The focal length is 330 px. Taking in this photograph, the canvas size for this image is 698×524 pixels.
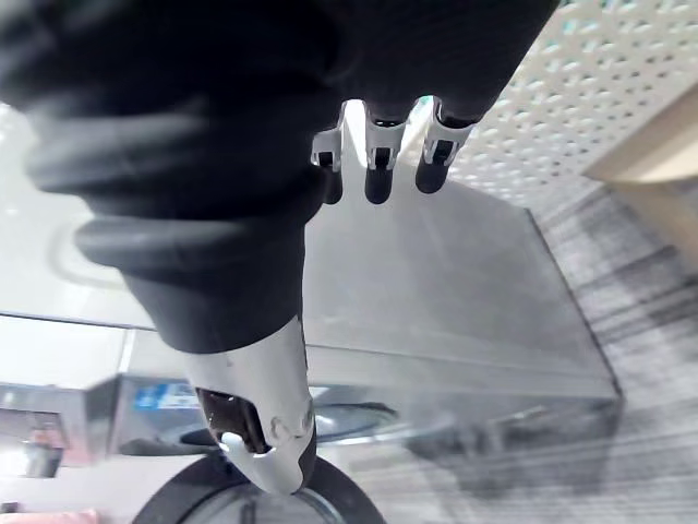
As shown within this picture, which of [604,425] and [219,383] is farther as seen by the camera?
[604,425]

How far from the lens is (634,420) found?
545 mm

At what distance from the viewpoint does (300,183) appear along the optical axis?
2.57 inches

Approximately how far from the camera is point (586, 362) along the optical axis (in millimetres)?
551

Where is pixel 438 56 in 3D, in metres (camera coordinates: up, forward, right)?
(0.047, 0.071, 0.021)

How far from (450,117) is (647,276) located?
25.42 inches

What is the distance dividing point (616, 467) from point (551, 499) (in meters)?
0.15

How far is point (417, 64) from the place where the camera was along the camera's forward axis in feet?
0.24

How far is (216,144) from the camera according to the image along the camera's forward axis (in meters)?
0.05

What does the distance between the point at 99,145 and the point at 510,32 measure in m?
0.08

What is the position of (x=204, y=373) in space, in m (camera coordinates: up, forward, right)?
(-0.028, 0.093, -0.038)

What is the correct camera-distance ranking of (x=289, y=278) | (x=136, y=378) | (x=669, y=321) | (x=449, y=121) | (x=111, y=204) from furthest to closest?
(x=669, y=321) → (x=136, y=378) → (x=449, y=121) → (x=289, y=278) → (x=111, y=204)

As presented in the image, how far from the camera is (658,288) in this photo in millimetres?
542

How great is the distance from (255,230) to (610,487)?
794 mm

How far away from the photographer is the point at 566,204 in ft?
2.17

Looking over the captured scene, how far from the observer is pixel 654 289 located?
546 millimetres

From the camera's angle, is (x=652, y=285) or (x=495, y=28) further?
(x=652, y=285)

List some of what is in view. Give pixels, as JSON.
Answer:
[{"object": "basket wall", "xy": [567, 88]}]
